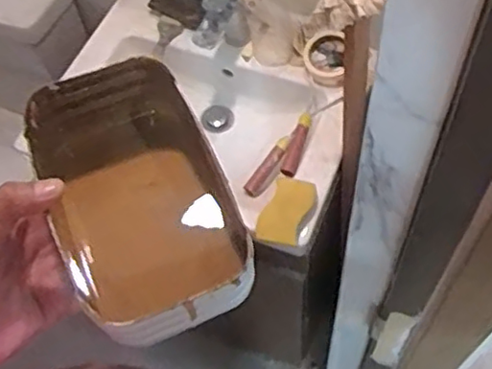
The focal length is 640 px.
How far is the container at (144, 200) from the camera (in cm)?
44.5
